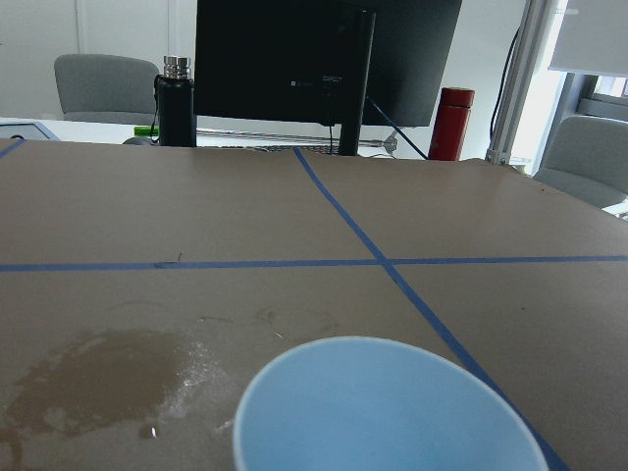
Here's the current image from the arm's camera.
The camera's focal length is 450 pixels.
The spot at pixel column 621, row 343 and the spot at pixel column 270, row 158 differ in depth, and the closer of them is the spot at pixel column 621, row 343.
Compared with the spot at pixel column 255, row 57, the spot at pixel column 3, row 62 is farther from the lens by 134.3 cm.
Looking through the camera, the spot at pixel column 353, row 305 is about 33.2 cm away.
